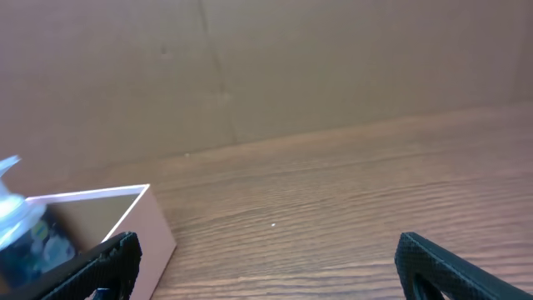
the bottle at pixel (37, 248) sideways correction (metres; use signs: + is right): -0.267
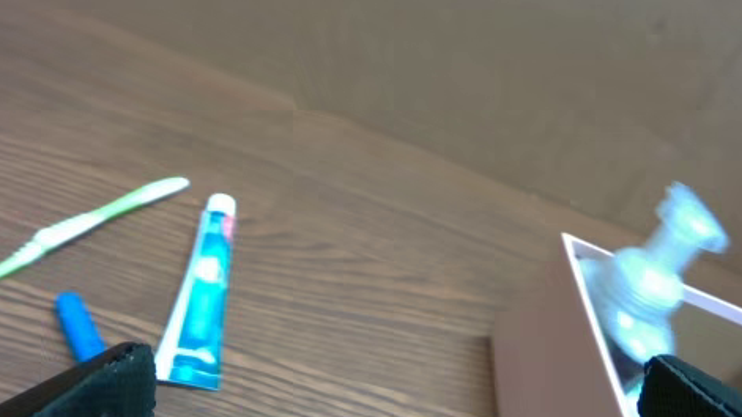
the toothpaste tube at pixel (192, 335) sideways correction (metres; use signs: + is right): -0.104
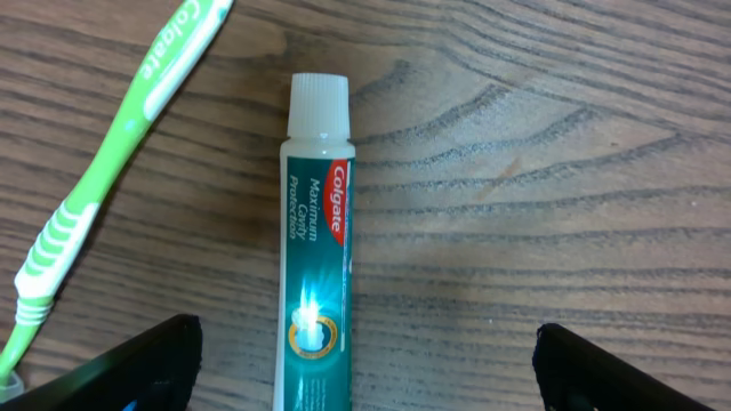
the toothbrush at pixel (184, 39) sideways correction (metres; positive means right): -0.054
